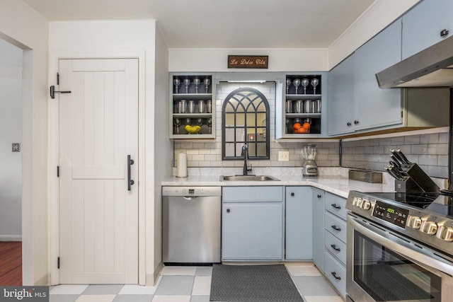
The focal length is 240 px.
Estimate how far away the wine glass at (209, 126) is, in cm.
301.0
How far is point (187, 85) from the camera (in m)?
2.896
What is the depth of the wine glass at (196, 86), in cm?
288.9
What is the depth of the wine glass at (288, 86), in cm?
292.4
